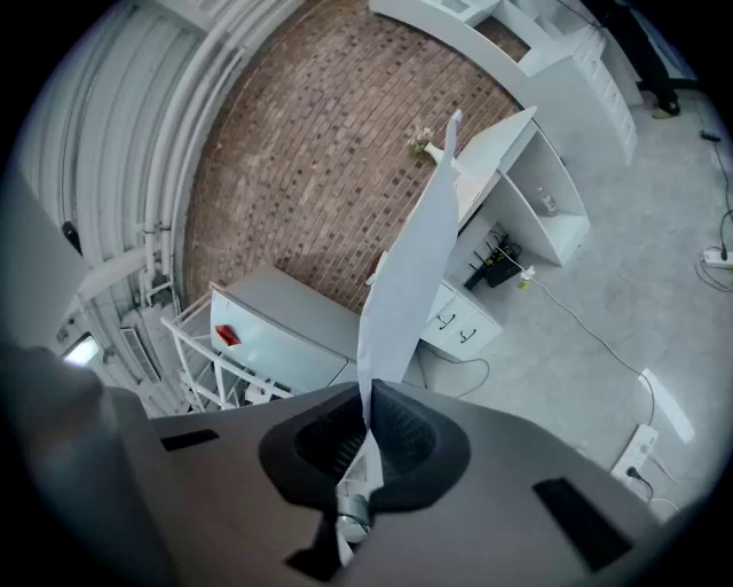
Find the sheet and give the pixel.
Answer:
[414,275]

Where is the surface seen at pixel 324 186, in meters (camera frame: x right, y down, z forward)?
(-0.320, -0.776, 1.105)

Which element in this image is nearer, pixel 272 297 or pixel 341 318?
pixel 272 297

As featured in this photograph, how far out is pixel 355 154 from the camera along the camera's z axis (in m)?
1.002

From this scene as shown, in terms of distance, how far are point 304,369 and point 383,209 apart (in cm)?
122.9

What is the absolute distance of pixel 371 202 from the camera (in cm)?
115.2

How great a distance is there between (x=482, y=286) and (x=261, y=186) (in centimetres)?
192.2

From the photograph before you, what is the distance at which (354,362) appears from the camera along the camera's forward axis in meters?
1.040

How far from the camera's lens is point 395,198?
3.731 feet

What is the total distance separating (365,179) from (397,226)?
40.7cm

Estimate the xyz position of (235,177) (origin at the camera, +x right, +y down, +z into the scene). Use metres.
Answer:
(-1.088, -0.955, 1.041)

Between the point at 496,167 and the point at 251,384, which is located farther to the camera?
the point at 251,384

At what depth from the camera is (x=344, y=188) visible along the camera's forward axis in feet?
3.649

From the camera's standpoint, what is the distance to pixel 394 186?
1098mm

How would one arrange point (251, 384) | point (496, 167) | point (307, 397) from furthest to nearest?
point (251, 384) → point (496, 167) → point (307, 397)

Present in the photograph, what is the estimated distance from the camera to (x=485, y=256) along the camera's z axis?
1.228 m

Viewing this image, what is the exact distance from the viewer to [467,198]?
545 millimetres

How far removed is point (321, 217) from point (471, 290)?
134.4 cm
